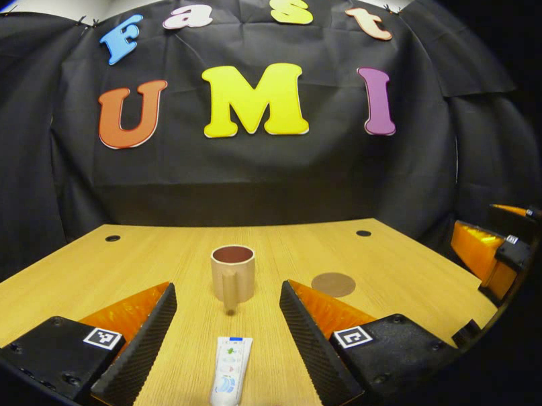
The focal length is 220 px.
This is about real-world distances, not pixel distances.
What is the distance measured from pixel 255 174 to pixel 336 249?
0.355 meters

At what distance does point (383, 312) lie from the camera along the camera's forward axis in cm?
29.7

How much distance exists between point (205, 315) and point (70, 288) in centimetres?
30.9

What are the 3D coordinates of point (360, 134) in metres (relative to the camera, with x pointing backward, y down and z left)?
(-0.679, -0.266, -0.328)

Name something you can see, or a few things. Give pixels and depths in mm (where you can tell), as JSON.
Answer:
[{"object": "round brown coaster", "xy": [333, 284], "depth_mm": 406}, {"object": "toothpaste", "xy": [229, 383]}, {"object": "desktop", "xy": [86, 274], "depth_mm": 335}, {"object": "cup", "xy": [232, 276], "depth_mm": 294}]

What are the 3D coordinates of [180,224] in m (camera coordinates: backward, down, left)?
(-0.707, 0.089, 0.318)

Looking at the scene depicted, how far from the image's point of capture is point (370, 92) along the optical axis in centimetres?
62.8

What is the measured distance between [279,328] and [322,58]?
90.3cm

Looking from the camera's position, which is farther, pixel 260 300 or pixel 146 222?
pixel 146 222

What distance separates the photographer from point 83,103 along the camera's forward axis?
1.683 feet

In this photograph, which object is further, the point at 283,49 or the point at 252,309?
the point at 283,49

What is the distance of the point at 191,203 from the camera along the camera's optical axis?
0.681 meters

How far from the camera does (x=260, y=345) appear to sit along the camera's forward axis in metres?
0.244

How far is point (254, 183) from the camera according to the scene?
0.679 meters

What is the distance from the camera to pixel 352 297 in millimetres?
356

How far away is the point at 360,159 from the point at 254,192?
0.404m

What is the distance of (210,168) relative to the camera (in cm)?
65.5

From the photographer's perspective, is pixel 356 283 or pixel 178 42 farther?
pixel 178 42
